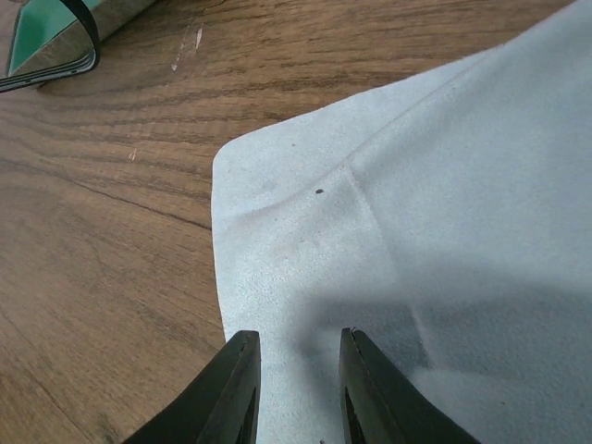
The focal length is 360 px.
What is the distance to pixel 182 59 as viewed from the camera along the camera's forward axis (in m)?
0.171

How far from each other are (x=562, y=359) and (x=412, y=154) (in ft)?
0.197

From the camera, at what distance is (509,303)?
0.273 ft

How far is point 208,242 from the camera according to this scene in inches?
5.37

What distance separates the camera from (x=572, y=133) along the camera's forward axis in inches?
3.30

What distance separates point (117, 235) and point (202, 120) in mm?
67

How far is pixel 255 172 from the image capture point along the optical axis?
0.131 metres

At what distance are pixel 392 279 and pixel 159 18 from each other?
18.3cm

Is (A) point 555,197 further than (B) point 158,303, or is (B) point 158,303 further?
(B) point 158,303

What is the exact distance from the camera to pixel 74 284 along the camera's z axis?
177 millimetres

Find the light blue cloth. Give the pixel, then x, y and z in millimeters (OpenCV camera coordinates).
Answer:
(435, 213), at (38, -2, 96)

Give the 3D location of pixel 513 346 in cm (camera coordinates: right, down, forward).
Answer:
(5.0, 2.8, 8.1)

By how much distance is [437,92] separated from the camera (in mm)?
103

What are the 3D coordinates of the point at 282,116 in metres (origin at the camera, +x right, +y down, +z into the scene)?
(-0.004, -0.038, 0.131)

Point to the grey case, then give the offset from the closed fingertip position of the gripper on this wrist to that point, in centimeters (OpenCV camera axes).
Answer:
[51, 42], offset (-14.0, -13.7, 10.8)

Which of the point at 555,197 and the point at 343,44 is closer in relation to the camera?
the point at 555,197

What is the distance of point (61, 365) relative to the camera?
168 mm

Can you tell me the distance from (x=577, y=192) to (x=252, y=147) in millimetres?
99

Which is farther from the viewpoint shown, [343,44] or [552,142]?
[343,44]
